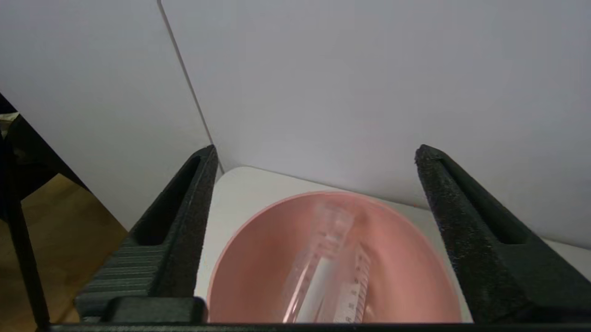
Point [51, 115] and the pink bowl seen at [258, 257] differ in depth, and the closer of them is the pink bowl seen at [258, 257].
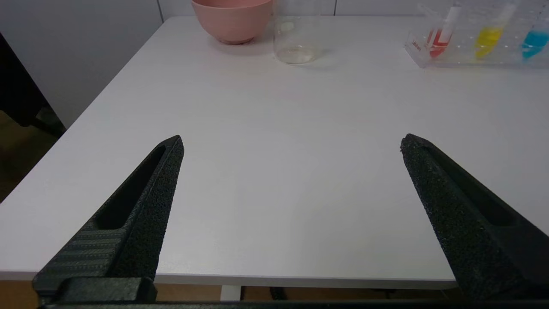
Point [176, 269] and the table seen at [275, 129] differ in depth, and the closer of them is point [176, 269].
